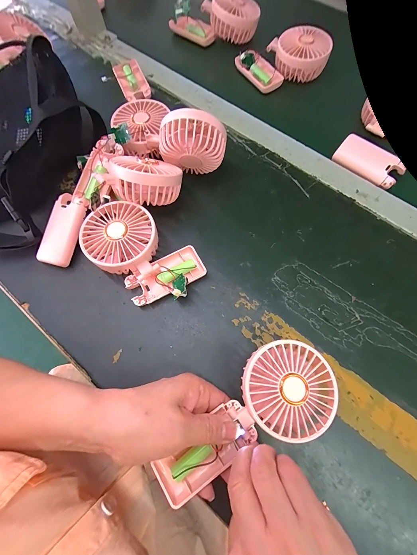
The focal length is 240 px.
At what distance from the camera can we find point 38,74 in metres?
0.295

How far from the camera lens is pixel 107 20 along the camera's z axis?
19.23 inches

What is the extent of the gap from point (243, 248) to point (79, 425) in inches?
9.85

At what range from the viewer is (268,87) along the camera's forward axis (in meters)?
0.397

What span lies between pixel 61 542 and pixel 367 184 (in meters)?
0.483

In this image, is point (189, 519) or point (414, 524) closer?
point (414, 524)

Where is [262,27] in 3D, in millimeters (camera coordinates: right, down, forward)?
(92, -429, 420)

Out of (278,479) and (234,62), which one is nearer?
(278,479)

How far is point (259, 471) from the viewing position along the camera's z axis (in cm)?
17.3

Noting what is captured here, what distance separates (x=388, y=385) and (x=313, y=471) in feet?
0.399

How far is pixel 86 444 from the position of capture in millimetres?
196

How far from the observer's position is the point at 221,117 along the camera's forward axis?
1.261ft

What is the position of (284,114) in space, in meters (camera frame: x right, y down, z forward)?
(0.134, -0.288, 0.433)

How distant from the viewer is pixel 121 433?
184mm

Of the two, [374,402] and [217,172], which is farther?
[217,172]

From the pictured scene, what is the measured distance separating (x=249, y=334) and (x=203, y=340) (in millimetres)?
55

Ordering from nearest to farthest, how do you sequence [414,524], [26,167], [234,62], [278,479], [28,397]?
[278,479] → [28,397] → [414,524] → [26,167] → [234,62]

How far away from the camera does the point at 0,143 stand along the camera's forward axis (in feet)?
1.024

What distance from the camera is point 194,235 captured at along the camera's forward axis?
33.1cm

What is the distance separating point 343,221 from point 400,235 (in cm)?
7.4

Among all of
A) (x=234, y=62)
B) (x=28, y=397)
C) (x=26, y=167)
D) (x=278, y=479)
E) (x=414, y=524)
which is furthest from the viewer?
(x=234, y=62)

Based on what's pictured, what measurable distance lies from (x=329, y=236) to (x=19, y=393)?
0.377 m

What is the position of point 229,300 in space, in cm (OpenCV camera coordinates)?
(2.6, 2.9, 30.2)
